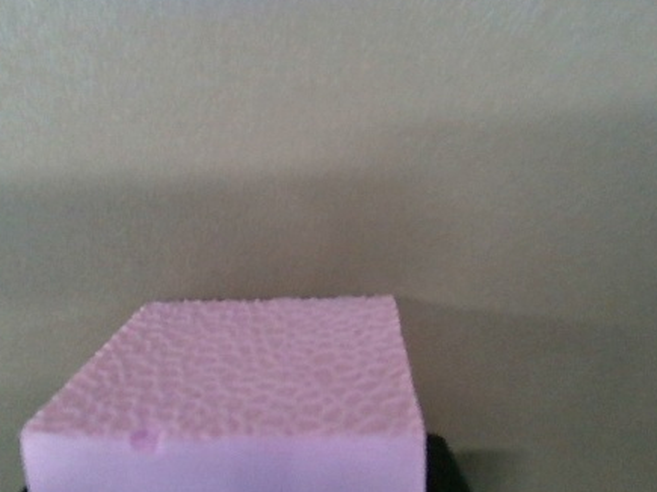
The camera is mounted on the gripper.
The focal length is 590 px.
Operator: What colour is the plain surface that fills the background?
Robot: Greyish beige
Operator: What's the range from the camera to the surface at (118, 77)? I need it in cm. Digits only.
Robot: 12.6
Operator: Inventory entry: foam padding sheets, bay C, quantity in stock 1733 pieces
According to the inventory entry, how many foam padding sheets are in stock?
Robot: 1733 pieces
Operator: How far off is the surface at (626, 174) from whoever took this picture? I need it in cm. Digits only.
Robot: 13.0
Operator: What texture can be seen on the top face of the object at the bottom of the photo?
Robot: Its top face has a bumpy, pebbled texture.
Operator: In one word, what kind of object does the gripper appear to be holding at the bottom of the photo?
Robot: Block
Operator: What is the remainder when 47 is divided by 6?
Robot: The remainder is 5.
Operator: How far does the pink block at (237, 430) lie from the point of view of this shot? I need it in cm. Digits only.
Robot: 8.6
